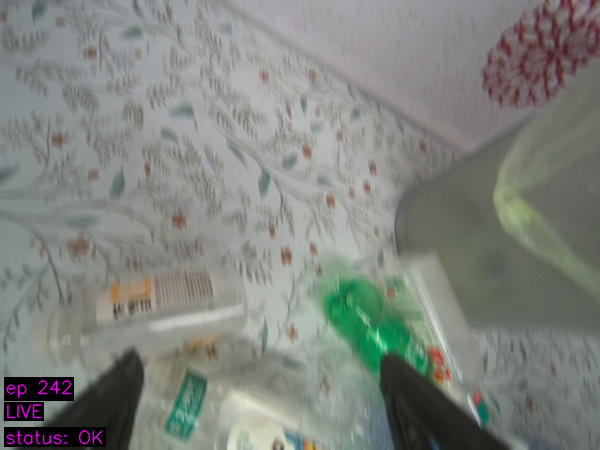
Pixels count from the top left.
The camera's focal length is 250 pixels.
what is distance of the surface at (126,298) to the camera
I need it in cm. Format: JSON {"result_cm": 16.6}
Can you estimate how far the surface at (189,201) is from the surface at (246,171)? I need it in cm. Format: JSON {"result_cm": 8.0}
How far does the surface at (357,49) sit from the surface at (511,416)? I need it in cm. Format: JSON {"result_cm": 56.6}
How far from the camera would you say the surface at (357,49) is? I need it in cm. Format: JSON {"result_cm": 46.0}
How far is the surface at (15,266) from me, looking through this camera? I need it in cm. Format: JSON {"result_cm": 17.7}
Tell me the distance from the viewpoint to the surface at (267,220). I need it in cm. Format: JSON {"result_cm": 30.2}
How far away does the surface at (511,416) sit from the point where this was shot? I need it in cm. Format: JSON {"result_cm": 38.8}
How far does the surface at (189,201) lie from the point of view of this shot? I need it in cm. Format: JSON {"result_cm": 26.3}
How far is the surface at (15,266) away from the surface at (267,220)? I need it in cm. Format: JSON {"result_cm": 23.4}
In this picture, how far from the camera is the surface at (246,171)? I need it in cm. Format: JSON {"result_cm": 30.9}
